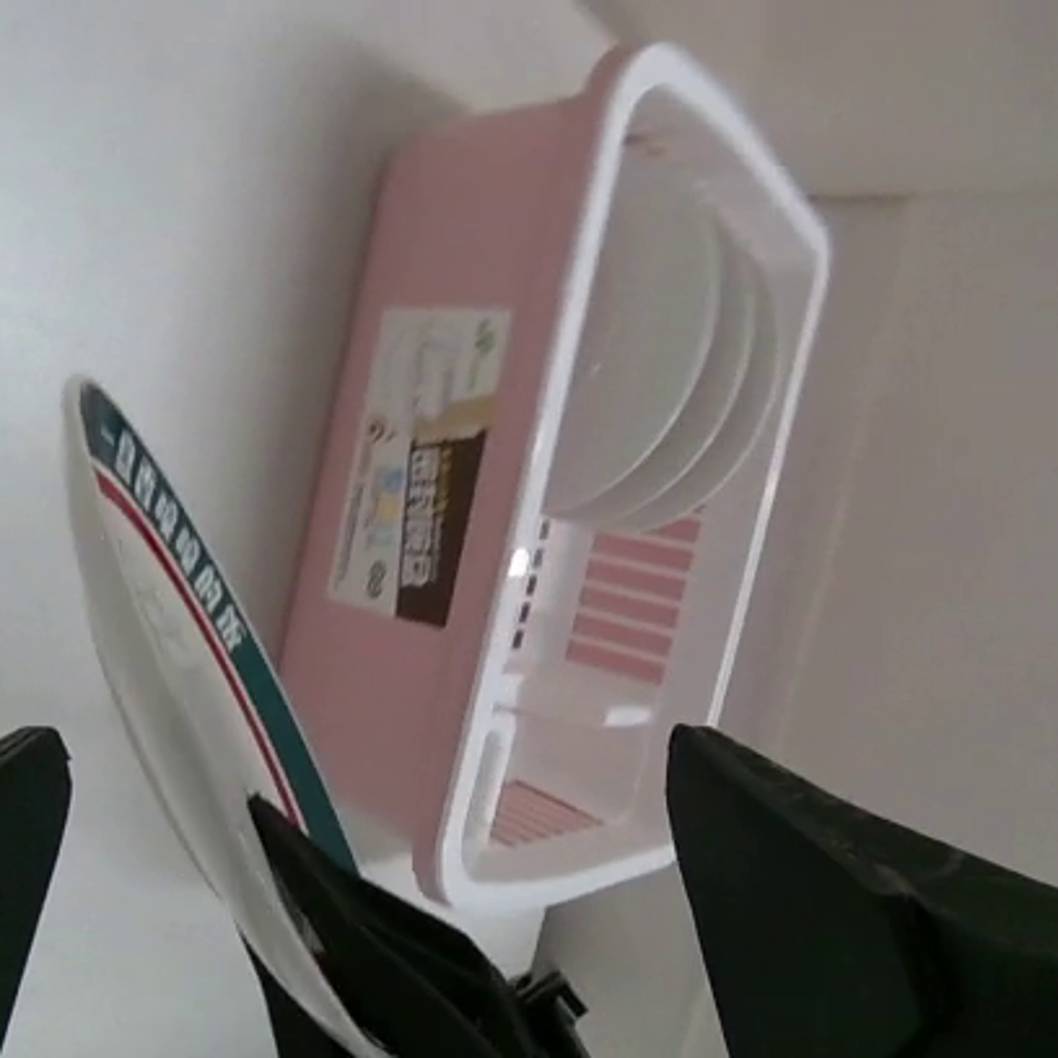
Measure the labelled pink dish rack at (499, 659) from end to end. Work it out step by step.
Real size ≈ 37.9 cm
Edge pixels: (442, 897), (650, 48)
Apparent size = √((650 - 442)² + (897 - 48)²) = 874 px
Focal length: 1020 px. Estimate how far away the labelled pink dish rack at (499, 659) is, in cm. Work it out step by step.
Depth = focal length × real size / apparent size = 1020 × 37.9 / 874 = 44.2 cm
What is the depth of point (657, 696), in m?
0.701
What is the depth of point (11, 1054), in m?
0.477
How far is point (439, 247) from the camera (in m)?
0.491
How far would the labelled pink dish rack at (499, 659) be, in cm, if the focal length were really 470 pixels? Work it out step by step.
Depth = focal length × real size / apparent size = 470 × 37.9 / 874 = 20.4 cm
